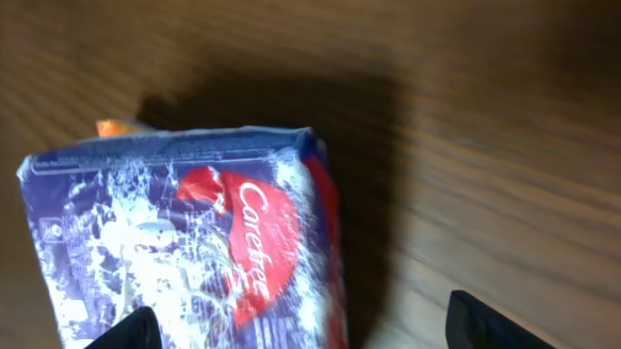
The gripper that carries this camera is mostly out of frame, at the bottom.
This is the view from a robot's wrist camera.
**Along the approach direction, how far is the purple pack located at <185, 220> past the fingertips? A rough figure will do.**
I'd say 5 centimeters.

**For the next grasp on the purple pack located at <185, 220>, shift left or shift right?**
Looks like left.

